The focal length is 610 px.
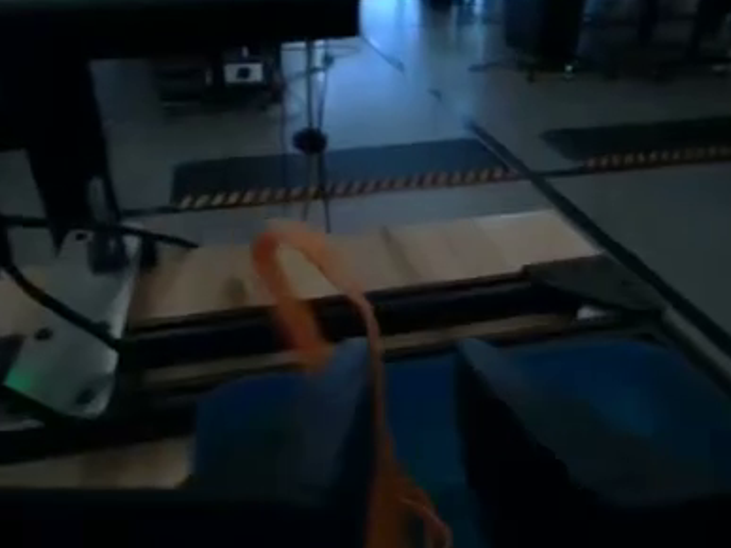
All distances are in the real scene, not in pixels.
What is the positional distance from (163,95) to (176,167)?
1015 millimetres

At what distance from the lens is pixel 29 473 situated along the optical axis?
0.907 feet

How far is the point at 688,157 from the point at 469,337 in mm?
2765

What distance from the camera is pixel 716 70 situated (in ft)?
12.63

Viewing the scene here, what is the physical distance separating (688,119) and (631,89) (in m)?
0.54

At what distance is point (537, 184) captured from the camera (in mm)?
2426

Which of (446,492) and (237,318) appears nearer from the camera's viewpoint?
(446,492)

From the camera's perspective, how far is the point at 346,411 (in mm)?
76

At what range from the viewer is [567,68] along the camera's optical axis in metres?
3.85

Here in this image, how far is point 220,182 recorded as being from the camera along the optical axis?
2.34 meters

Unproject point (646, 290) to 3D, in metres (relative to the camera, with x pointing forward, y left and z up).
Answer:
(0.361, -0.164, -0.009)

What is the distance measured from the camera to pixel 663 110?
3240 mm

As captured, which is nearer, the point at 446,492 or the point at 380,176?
the point at 446,492

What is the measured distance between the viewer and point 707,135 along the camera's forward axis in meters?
2.91

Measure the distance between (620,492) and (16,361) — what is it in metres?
0.31

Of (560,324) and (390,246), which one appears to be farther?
(390,246)

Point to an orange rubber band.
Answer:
[316,341]

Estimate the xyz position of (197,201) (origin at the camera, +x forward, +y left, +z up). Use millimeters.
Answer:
(2209, 608, 263)
